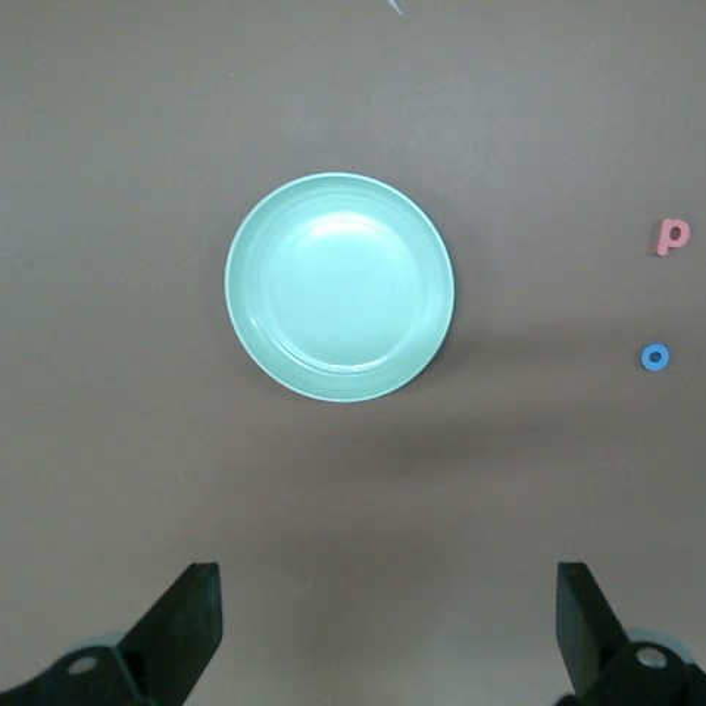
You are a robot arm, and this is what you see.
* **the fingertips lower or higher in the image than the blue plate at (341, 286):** Lower
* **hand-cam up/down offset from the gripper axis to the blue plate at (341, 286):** 10 centimeters up
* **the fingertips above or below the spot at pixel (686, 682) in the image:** Above
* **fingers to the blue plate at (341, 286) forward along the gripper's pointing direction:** 35 centimeters
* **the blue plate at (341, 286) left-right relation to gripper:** Left
